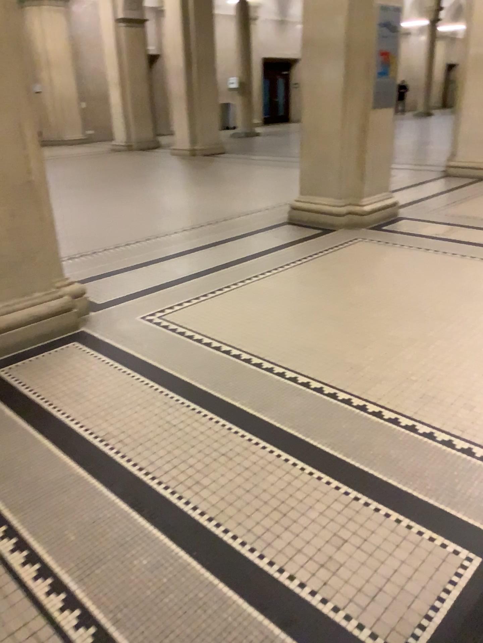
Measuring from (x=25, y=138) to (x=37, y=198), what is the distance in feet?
1.15

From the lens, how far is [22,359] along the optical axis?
3010mm

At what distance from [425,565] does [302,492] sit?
48 cm

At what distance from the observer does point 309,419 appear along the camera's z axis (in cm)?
236

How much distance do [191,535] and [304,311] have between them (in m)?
2.00

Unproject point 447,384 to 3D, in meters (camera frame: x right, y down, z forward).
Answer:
(1.00, 0.34, 2.57)

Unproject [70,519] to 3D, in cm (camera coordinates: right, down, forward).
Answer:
(-59, 71, 184)

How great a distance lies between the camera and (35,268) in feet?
10.6

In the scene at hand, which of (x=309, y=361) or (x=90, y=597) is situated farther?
(x=309, y=361)

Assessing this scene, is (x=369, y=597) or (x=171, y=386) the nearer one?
(x=369, y=597)

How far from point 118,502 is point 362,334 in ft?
5.89

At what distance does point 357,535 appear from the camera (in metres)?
1.73

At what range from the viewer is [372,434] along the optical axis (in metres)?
2.23

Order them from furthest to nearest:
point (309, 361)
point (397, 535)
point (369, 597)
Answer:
point (309, 361)
point (397, 535)
point (369, 597)

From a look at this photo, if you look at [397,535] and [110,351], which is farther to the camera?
[110,351]

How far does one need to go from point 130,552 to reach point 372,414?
1203 mm

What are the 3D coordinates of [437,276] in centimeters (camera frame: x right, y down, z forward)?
(151, -29, 405)

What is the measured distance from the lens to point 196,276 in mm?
4242

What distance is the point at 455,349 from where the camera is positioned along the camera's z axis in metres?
2.91

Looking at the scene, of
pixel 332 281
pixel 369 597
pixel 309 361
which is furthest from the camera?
pixel 332 281

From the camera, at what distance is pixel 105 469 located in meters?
2.08

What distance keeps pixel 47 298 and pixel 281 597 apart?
93.6 inches

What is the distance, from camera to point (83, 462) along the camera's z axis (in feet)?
6.97
